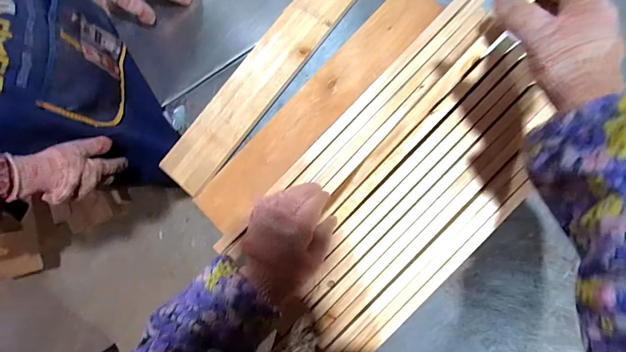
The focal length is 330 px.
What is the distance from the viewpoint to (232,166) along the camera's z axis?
20.28 inches

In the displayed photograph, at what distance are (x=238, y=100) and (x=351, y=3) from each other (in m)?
0.236

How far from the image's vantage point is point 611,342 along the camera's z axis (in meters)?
0.262

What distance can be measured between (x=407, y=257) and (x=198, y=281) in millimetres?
260

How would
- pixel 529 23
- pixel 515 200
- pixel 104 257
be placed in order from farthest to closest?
pixel 104 257 → pixel 515 200 → pixel 529 23

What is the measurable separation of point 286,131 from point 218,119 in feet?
0.353

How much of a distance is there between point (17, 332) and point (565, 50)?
181.1cm

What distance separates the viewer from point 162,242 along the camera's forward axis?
1266mm

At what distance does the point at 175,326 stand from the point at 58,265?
48.51 inches

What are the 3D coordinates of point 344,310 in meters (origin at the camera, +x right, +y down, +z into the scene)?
(0.041, 0.176, 0.440)

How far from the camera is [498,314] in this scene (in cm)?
49.9

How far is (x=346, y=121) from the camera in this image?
44.9cm

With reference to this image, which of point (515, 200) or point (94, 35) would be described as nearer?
point (515, 200)

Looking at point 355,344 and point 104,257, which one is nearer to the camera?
point 355,344

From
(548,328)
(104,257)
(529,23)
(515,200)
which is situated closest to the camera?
(529,23)

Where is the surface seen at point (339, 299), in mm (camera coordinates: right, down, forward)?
(35, 161, 440)

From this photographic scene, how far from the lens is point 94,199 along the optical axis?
1014 mm

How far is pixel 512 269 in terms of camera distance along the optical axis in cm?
49.9

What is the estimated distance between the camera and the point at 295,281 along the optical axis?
36.7 cm

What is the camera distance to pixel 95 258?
1267 mm

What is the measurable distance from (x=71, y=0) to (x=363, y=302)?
0.602 metres

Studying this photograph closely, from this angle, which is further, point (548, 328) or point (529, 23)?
point (548, 328)

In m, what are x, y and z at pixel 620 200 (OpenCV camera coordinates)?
(0.245, 0.020, 0.263)
